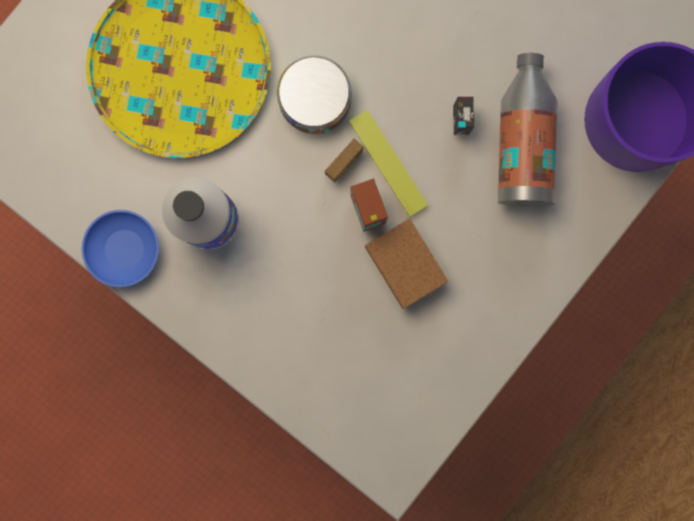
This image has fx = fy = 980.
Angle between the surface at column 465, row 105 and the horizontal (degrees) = 0
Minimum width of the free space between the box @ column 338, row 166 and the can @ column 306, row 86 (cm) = 2.6
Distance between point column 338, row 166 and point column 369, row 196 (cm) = 7.5
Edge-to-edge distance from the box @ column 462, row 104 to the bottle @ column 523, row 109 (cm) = 3.1
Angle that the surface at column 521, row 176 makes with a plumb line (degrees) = 70
